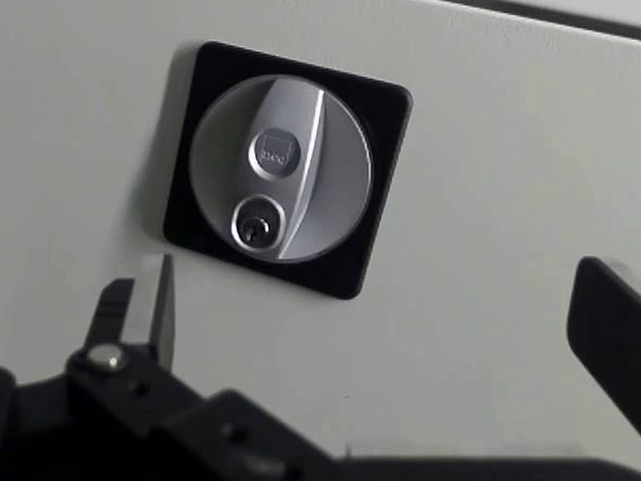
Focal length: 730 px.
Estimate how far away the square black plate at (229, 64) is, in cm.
29.5
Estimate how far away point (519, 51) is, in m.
0.26
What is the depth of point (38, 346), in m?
0.35
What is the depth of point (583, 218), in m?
0.26
